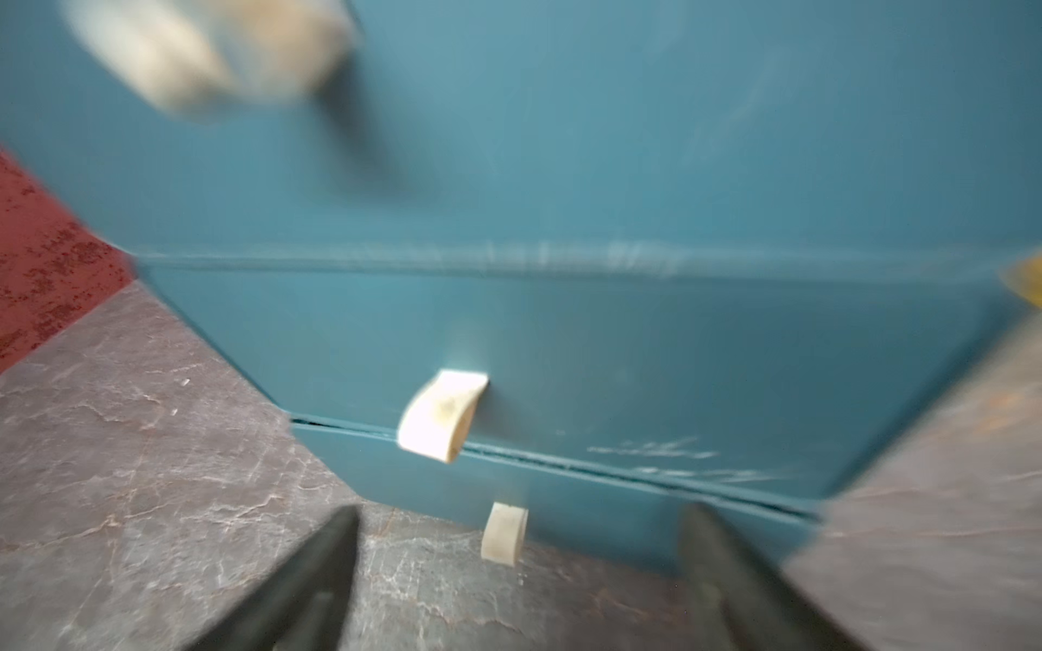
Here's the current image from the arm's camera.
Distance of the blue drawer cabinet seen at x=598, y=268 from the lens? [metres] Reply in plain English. Depth: 0.063 meters.
